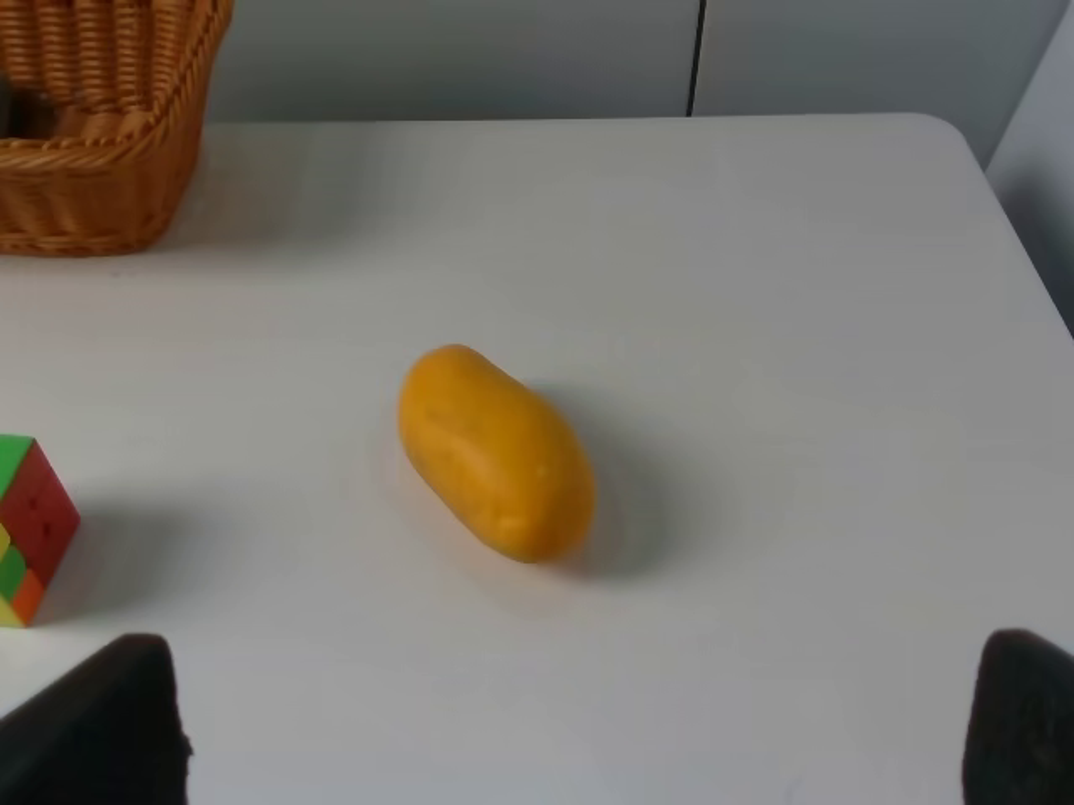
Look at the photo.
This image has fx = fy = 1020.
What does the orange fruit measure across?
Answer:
6.1 centimetres
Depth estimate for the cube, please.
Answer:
40.9 centimetres
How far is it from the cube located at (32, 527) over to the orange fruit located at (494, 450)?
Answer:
18.5 centimetres
